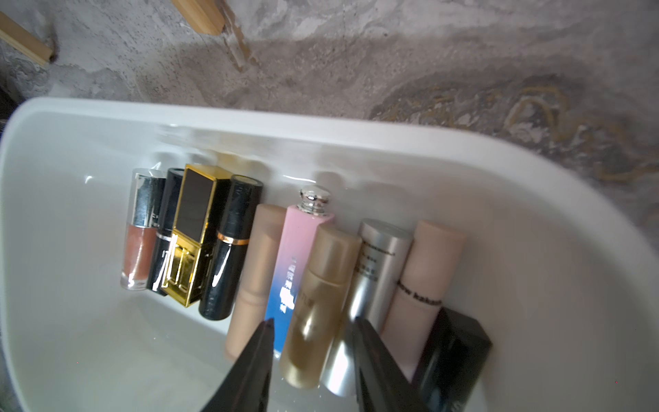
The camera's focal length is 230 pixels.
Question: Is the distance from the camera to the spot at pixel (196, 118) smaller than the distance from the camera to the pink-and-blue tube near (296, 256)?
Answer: Yes.

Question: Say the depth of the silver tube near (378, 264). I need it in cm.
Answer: 10 centimetres.

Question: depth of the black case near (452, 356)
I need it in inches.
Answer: 4 inches.

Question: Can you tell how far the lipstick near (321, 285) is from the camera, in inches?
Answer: 4 inches.

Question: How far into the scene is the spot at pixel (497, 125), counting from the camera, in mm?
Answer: 98 millimetres.

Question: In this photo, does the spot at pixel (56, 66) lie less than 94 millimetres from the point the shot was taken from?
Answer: No.

